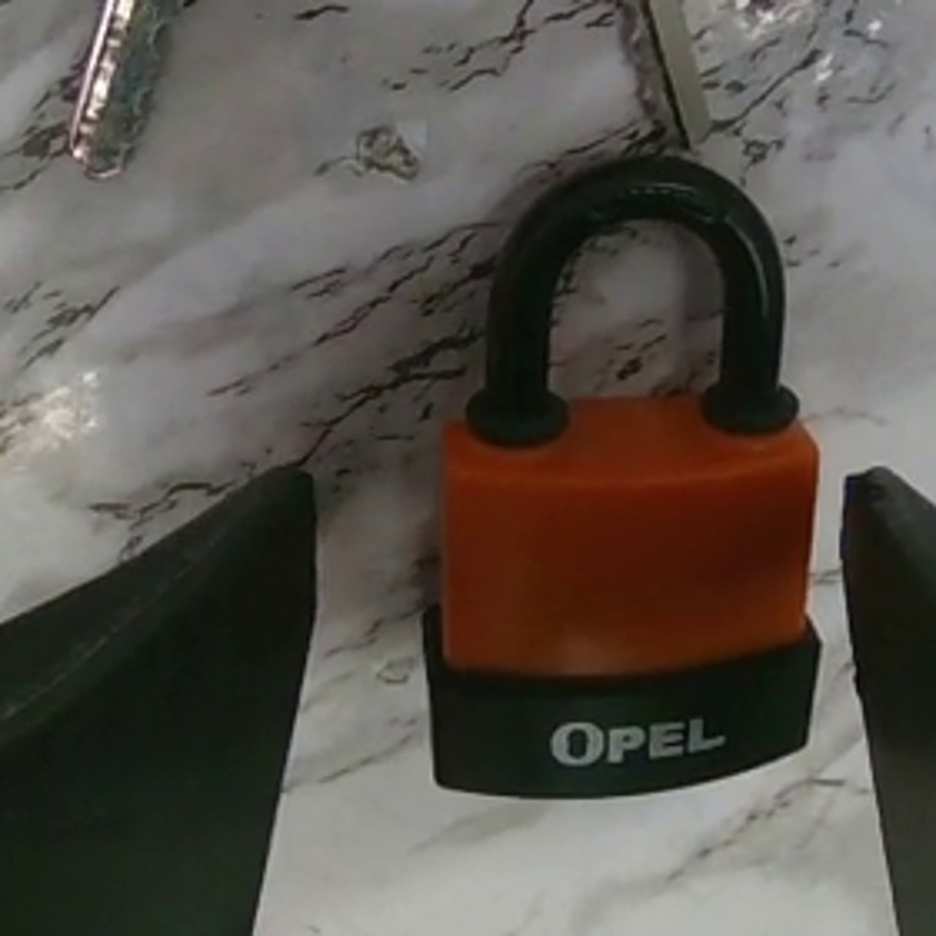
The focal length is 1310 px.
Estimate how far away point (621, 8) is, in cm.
13.3
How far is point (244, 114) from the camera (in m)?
0.131
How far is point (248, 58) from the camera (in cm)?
12.8
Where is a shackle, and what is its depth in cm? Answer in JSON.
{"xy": [517, 414], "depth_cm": 14.2}
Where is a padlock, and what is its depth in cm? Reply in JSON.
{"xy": [621, 647], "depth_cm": 14.5}
